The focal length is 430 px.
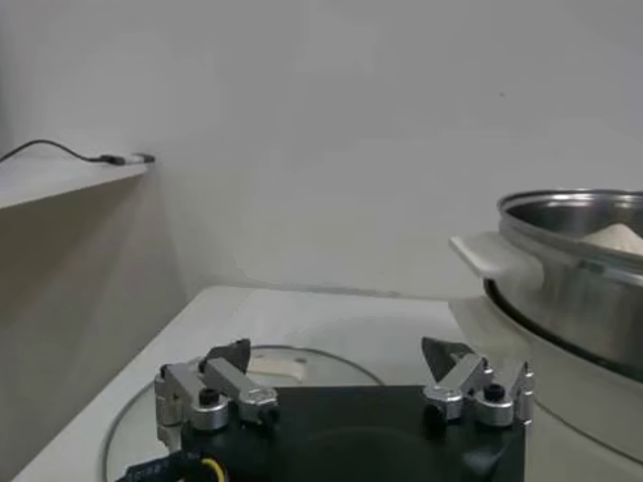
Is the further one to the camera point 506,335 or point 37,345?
point 37,345

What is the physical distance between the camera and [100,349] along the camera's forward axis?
82.9 centimetres

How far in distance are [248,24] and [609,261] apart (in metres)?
0.581

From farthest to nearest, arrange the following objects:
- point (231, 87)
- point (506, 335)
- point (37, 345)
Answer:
point (37, 345) → point (231, 87) → point (506, 335)

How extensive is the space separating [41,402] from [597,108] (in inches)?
45.09

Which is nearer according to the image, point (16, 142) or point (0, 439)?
point (16, 142)

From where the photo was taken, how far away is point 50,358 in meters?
0.849

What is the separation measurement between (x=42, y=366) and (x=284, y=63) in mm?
761

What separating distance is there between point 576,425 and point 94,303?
2.593 ft

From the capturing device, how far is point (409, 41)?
61.3cm

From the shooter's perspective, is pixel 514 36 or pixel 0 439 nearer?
pixel 514 36

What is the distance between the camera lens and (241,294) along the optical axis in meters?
0.718

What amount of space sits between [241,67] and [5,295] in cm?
63.9

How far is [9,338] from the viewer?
2.784 feet

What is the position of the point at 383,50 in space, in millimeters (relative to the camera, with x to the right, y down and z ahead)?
(88, -273, 621)

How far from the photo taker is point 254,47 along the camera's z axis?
0.644 m

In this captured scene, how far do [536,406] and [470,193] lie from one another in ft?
1.336

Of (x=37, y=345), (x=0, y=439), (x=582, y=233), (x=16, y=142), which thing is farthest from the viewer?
(x=0, y=439)

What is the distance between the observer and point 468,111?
2.058 ft

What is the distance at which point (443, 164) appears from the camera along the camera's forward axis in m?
0.652

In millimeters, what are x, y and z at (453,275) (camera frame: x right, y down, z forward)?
(214, 56, 700)

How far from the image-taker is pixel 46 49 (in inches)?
27.06

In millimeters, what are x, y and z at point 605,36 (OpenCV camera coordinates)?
(381, -274, 579)
